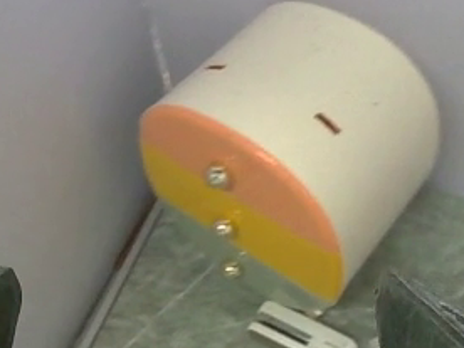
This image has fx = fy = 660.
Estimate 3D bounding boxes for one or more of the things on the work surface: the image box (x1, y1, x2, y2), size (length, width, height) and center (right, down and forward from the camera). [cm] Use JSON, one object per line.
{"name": "white cylindrical container", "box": [140, 2, 439, 309], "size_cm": [21.7, 18.2, 25.5], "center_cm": [5.8, 0.2, 63.7]}

